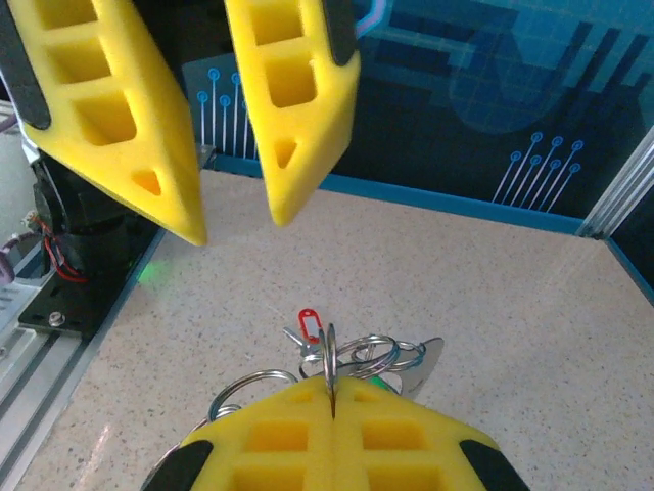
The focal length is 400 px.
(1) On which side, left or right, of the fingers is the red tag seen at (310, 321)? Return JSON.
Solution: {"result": "left"}
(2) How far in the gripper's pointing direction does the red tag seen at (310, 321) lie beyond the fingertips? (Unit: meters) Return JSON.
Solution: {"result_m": 0.296}
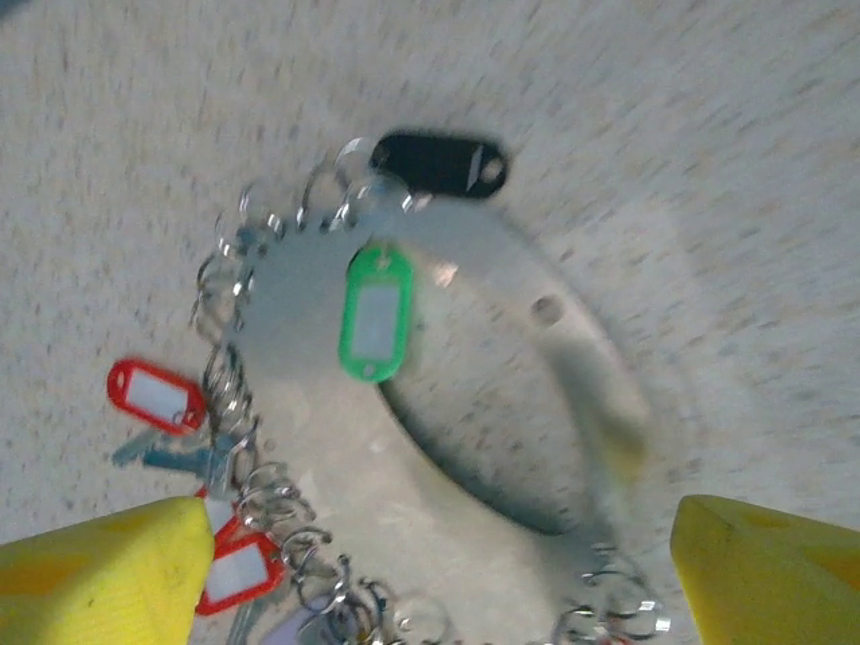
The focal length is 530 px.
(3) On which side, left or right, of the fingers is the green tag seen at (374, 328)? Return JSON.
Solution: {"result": "left"}
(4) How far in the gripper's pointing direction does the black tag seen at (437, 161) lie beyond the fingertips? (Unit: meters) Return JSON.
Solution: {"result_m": 0.121}
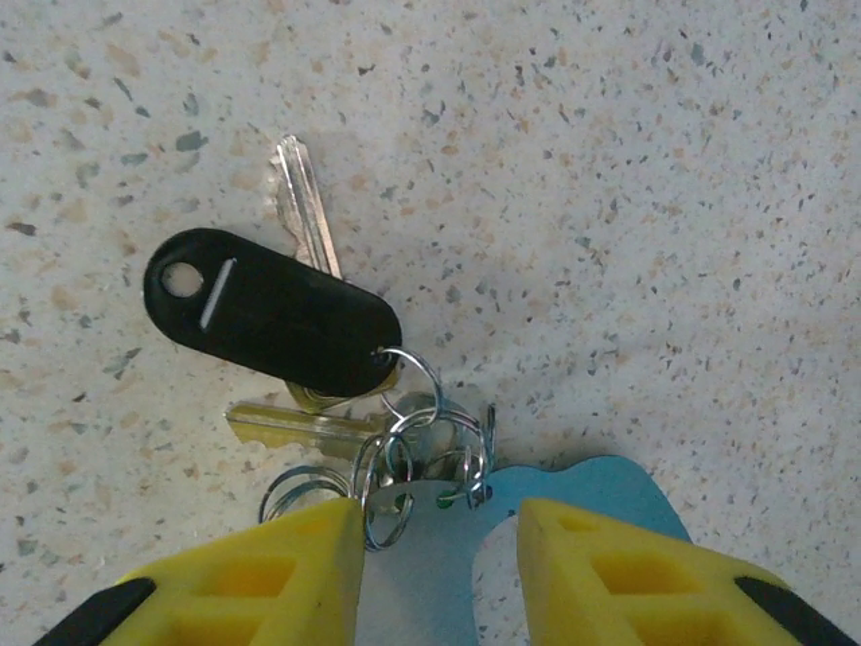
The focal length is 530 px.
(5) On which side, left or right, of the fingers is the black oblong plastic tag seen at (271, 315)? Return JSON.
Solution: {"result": "left"}
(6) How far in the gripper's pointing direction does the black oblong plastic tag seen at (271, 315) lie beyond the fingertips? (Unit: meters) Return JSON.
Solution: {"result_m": 0.018}
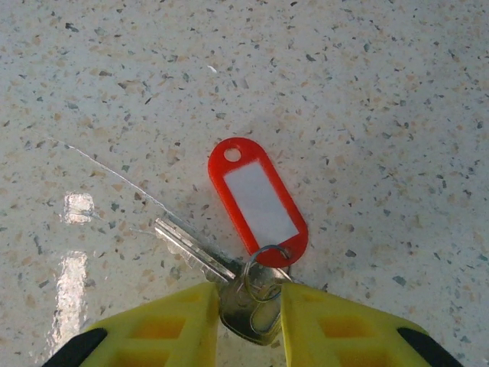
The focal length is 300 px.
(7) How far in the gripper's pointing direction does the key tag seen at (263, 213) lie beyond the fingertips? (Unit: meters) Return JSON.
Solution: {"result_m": 0.021}
